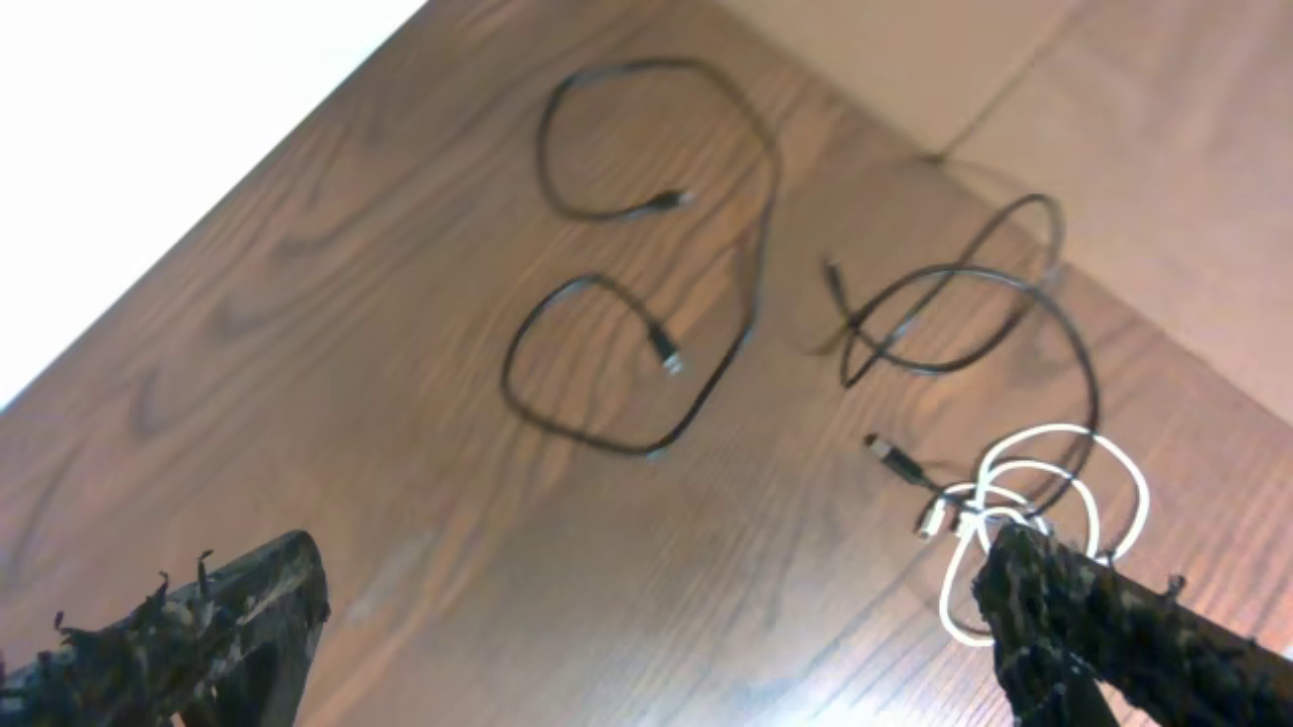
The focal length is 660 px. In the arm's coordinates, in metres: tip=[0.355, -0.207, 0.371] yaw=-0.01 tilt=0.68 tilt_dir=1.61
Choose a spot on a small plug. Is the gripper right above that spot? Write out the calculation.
Small plug: pixel (667, 350)
Where the gripper would land: (659, 543)
Error right in the image ≈ 0.006 m
Error up in the image ≈ 0.138 m
Image right, in the arm's axes = (cos(yaw), sin(yaw)) = (cos(-0.01), sin(-0.01)) = (1.000, -0.010)
Image up, in the arm's axes = (-sin(yaw), cos(yaw)) = (0.010, 1.000)
Move = error right × image right + error up × image up = 0.006 × (1.000, -0.010) + 0.138 × (0.010, 1.000) = (0.007, 0.138) m
Goal = tip + move = (0.355, -0.207) + (0.007, 0.138) = (0.362, -0.069) m
Distance to move = √(0.007² + 0.138²) = 0.138 m
Lined up (within 0.02 m)? 0.138 ≥ 0.02, so no
